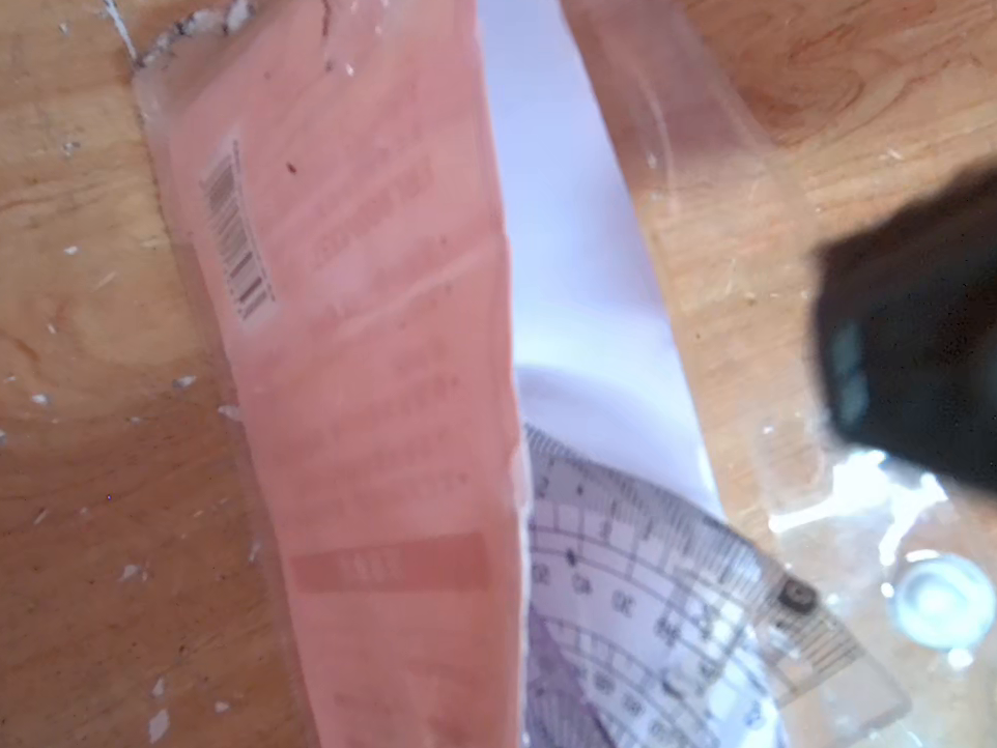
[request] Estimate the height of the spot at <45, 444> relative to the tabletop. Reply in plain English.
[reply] Relative to the tabletop, the height of the spot at <45, 444> is 0.000 metres.
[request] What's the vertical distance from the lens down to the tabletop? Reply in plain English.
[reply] The lens's height over the tabletop is 0.140 metres.
